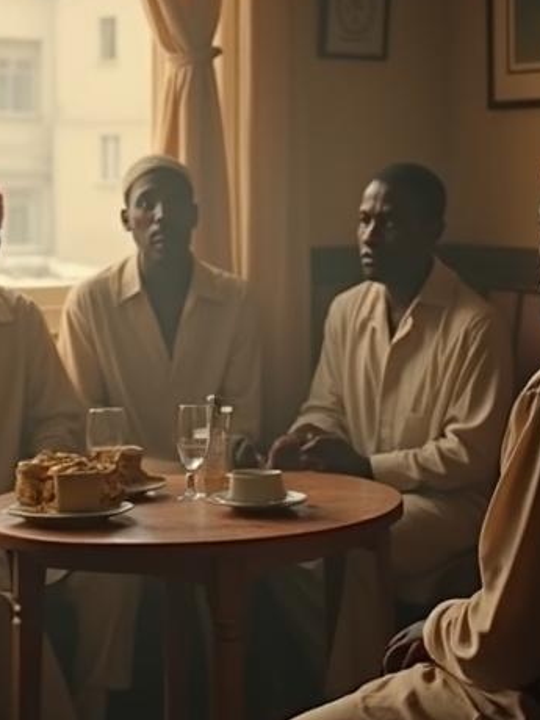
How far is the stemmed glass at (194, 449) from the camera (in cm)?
371.9
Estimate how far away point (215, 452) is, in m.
3.725
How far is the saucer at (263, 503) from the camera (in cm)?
359.6
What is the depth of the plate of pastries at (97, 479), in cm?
353.5
